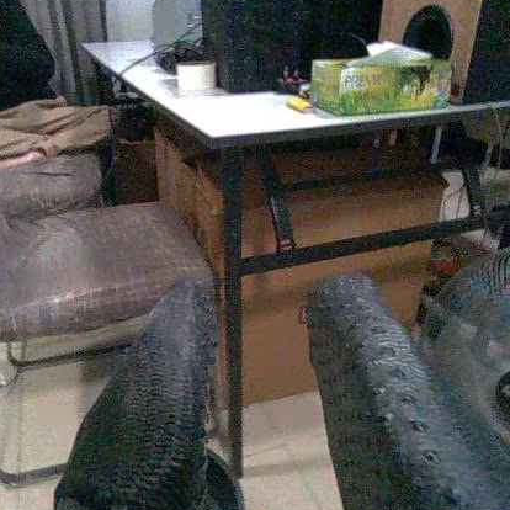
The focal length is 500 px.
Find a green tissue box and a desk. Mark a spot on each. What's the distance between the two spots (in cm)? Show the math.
Green tissue box: pixel (380, 80), depth ≈ 72.0 cm
Desk: pixel (314, 112), depth ≈ 75.8 cm
Offset in the image plane ≈ 9.4 cm
Depth offset = 75.8 - 72.0 = 3.8 cm
Total distance = √(offset in the image plane² + depth offset²) = √(9.4² + 3.8²) = 10.1 cm
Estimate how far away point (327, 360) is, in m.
0.09
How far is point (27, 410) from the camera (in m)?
1.14
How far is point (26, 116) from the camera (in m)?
1.55
